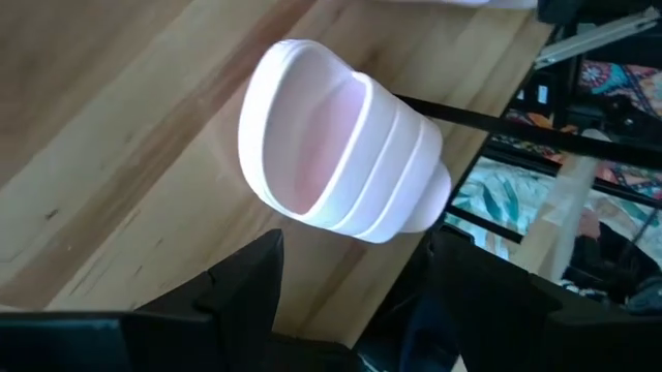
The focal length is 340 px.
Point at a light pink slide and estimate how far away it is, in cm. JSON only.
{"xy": [343, 168], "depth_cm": 18.6}
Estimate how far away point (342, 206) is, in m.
0.197
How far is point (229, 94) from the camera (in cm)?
17.5
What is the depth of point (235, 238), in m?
0.212
